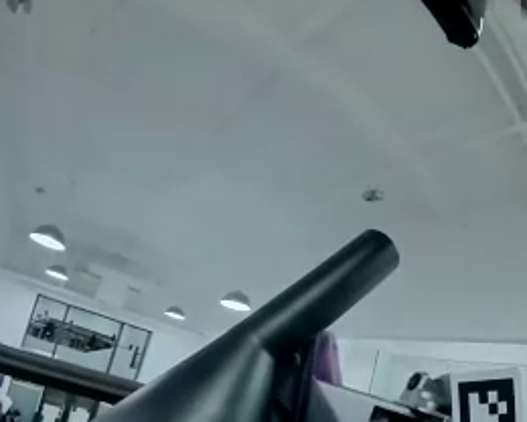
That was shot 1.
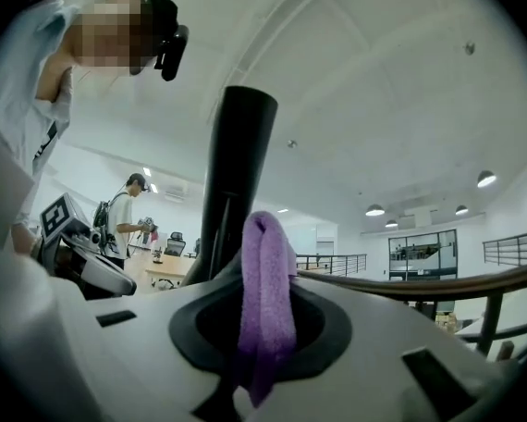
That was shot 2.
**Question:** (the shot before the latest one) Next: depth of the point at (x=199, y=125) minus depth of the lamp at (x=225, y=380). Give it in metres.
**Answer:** 3.13 metres

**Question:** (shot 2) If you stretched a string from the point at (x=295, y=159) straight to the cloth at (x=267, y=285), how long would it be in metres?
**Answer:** 3.69 metres

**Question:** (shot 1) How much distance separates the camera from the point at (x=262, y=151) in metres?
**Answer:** 3.53 metres

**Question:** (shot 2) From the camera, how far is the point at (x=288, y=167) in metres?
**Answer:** 3.39 metres

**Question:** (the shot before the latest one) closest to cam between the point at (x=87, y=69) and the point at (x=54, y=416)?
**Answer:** the point at (x=87, y=69)

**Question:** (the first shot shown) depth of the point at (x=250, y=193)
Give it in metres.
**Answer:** 4.04 metres

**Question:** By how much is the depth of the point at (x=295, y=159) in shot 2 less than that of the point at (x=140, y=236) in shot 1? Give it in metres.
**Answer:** 1.49 metres

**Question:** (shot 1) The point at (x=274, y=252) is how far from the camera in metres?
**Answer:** 4.94 metres

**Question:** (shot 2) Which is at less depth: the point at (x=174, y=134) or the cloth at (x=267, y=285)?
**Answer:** the cloth at (x=267, y=285)

